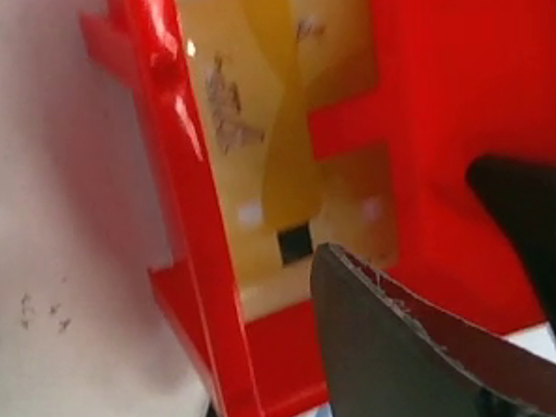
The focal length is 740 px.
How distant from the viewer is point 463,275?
271 millimetres

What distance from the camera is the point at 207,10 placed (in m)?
0.23

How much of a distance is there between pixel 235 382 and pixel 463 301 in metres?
0.10

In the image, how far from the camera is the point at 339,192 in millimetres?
271

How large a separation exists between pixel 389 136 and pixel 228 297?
11.5cm

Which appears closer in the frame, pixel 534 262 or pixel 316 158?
pixel 534 262

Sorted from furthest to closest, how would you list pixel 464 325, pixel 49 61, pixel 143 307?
pixel 143 307, pixel 49 61, pixel 464 325

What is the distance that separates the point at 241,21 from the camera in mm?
233

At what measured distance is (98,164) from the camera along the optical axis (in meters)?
0.23

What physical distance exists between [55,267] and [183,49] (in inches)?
4.02

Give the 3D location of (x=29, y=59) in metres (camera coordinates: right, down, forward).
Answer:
(-0.072, -0.043, 0.205)

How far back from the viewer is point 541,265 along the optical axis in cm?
22.9

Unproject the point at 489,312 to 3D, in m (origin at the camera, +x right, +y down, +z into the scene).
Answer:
(0.069, 0.034, 0.260)

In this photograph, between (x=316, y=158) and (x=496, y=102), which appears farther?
(x=316, y=158)

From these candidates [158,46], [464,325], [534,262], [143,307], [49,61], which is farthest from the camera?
[143,307]

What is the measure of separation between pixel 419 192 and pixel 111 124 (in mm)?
113

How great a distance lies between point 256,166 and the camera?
25.1 centimetres

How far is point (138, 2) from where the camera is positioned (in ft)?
0.47

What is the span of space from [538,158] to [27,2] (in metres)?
0.15

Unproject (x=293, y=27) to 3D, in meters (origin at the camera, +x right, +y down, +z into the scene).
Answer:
(0.005, -0.059, 0.242)

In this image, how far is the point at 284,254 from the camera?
269mm

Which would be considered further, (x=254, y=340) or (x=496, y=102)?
(x=254, y=340)

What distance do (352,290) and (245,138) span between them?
5.08 inches
